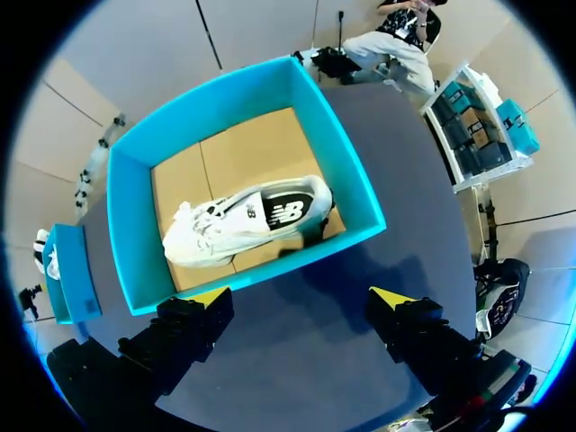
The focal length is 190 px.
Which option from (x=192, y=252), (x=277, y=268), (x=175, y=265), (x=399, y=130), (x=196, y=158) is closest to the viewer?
(x=277, y=268)

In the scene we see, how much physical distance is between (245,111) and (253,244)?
0.860ft

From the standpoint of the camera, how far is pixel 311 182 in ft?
0.71

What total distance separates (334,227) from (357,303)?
0.500ft

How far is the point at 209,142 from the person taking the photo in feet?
1.11

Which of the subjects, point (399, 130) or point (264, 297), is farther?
point (399, 130)

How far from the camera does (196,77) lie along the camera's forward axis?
31.63 inches

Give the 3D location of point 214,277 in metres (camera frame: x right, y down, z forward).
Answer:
(-0.158, 0.103, 0.313)

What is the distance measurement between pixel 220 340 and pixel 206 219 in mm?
254

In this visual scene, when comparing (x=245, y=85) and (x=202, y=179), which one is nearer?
(x=245, y=85)

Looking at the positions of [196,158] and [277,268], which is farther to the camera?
[196,158]

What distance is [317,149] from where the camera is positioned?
317 mm

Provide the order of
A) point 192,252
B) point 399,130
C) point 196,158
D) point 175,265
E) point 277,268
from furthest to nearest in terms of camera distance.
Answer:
point 399,130 → point 196,158 → point 175,265 → point 192,252 → point 277,268

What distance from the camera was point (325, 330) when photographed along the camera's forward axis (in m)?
0.31

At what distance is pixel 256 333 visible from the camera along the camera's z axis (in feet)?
1.01

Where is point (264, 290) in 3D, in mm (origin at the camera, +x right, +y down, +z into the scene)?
(-65, 123, 319)

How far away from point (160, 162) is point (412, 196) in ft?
1.83

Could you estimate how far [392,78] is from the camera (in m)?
1.08

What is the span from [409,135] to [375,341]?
1.547ft

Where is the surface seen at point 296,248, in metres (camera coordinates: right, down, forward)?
(-0.007, 0.047, 0.323)

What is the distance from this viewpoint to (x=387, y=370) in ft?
0.99

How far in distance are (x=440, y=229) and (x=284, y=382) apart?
1.584 feet

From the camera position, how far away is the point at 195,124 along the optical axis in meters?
0.29
